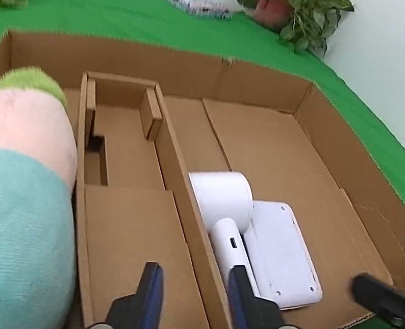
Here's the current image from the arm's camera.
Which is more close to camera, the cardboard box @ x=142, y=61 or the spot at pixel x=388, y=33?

The cardboard box @ x=142, y=61.

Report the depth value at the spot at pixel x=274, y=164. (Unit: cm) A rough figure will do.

40 centimeters.

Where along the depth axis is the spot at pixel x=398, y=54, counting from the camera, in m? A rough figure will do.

0.73 meters.

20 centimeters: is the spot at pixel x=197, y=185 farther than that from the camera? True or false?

True.

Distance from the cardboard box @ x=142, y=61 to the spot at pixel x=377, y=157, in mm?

489 millimeters.

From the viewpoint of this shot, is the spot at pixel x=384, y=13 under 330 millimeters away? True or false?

False.

